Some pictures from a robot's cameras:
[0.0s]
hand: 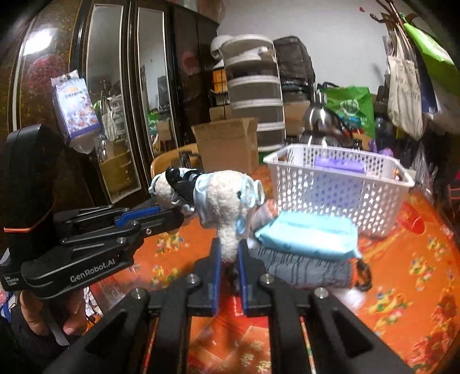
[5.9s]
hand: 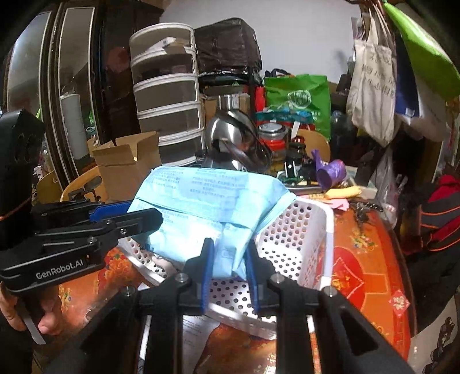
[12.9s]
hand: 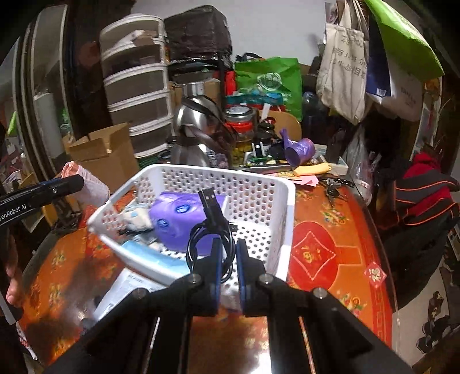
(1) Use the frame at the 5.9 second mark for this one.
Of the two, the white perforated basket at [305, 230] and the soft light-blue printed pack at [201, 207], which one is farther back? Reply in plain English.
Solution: The farther one is the white perforated basket.
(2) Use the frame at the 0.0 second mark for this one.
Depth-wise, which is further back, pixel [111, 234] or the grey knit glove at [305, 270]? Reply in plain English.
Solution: My answer is the grey knit glove at [305, 270].
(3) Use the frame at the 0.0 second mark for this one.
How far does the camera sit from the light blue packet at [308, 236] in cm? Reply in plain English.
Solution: I'd say 22.0 cm.
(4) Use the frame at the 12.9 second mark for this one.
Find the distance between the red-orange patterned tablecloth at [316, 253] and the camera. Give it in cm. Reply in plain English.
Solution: 29.6 cm from the camera.
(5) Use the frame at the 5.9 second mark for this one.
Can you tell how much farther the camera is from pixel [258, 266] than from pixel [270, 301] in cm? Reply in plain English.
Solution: Roughly 2.1 cm farther from the camera.
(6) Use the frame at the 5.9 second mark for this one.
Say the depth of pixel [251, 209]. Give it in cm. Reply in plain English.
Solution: The depth is 10.9 cm.
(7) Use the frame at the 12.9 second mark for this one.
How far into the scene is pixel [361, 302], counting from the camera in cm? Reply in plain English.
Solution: Around 20.0 cm.
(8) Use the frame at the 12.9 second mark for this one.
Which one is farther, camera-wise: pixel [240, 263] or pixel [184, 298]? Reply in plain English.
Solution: Pixel [240, 263] is the farther one.
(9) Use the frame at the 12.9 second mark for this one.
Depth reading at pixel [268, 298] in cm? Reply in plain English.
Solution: Estimated at 6.8 cm.
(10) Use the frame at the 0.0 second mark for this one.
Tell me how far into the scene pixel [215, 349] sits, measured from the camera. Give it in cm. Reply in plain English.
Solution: Close to 14.5 cm.
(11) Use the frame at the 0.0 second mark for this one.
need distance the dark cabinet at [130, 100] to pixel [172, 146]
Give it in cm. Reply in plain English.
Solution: Just about 86.3 cm.
